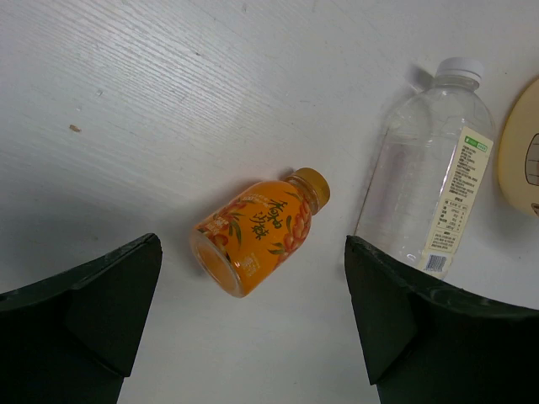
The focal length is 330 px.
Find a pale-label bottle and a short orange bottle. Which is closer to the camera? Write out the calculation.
Pale-label bottle: pixel (433, 168), depth ≈ 29.0 cm
Short orange bottle: pixel (258, 231), depth ≈ 22.9 cm
Compare the depths: 22.9 < 29.0
Answer: short orange bottle
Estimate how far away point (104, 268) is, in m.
0.099
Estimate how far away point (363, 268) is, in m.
0.121
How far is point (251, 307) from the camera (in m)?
0.322
